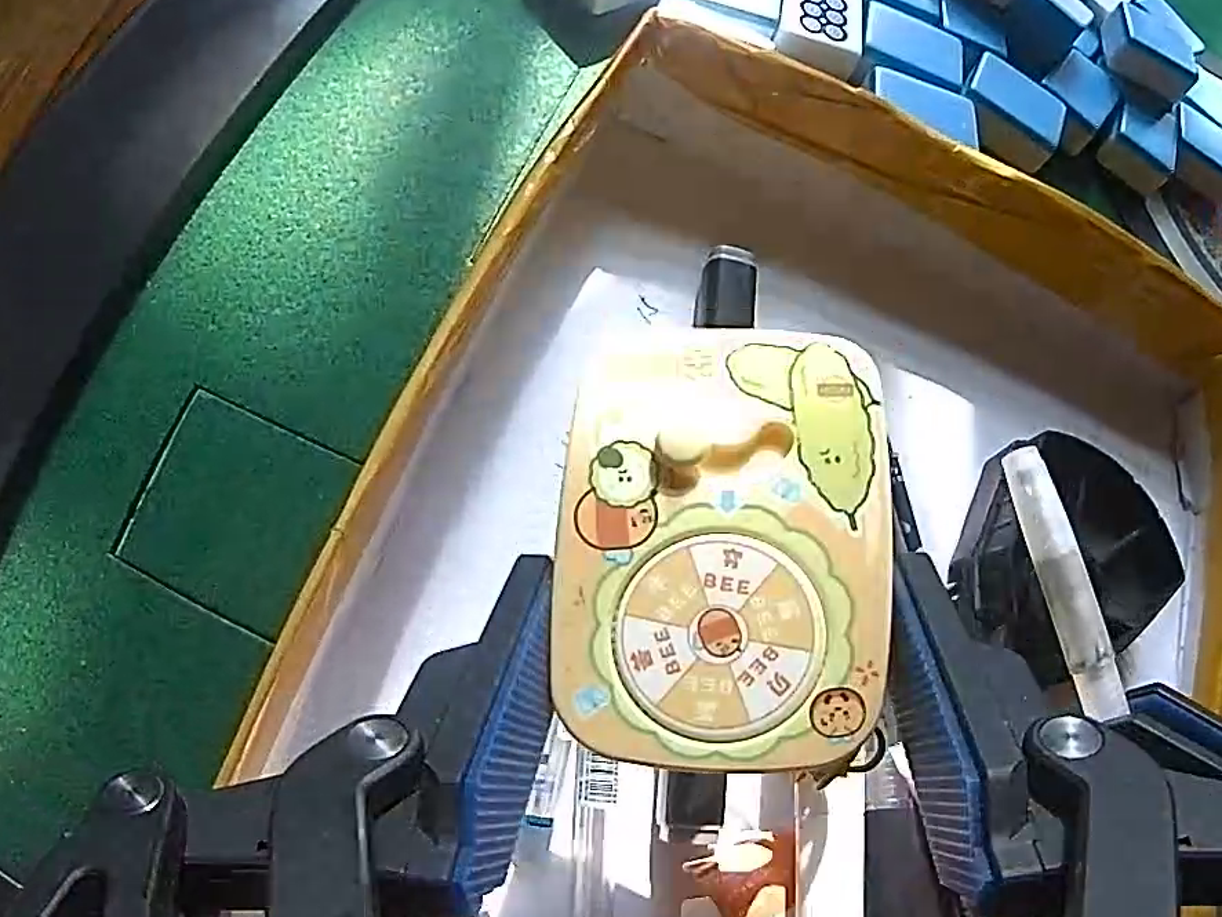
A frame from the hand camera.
### Is a small rightward camera yaw a good way to centre the yellow-taped cardboard box @ (x=901, y=168)?
a) yes
b) no
a

### For someone behind the camera facing the same way, is the yellow-taped cardboard box @ (x=901, y=168) on their left-hand side?
a) yes
b) no
b

